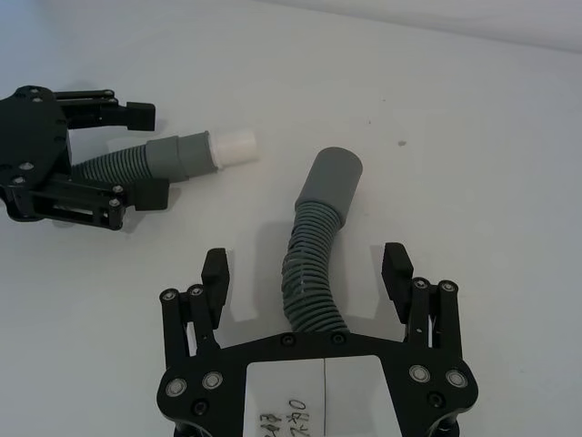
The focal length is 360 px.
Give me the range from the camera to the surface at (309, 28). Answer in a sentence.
Its depth is about 35.5cm.
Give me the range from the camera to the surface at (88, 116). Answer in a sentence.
Its depth is about 21.7cm.
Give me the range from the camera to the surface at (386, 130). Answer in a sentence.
Its depth is about 26.8cm.
